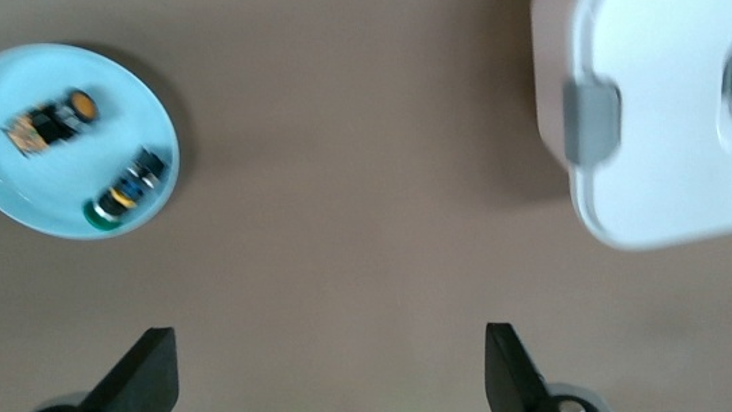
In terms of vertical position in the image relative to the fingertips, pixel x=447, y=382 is further down.
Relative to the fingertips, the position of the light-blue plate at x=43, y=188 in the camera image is higher.
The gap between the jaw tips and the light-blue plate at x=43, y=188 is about 44.1 cm.
